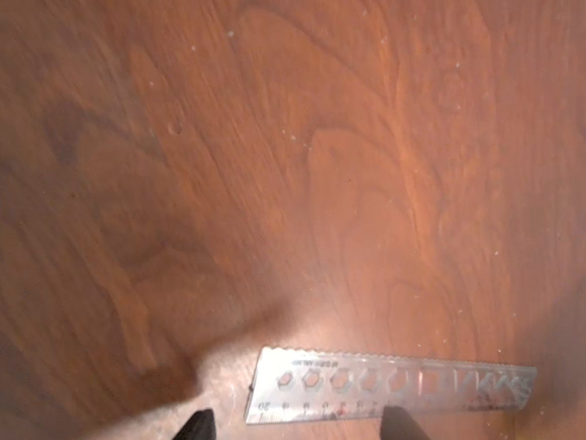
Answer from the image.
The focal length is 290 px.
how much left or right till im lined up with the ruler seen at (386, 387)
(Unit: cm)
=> 4.3 right
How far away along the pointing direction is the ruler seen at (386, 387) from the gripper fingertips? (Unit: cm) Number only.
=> 4.1
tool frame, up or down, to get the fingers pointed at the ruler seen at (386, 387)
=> down
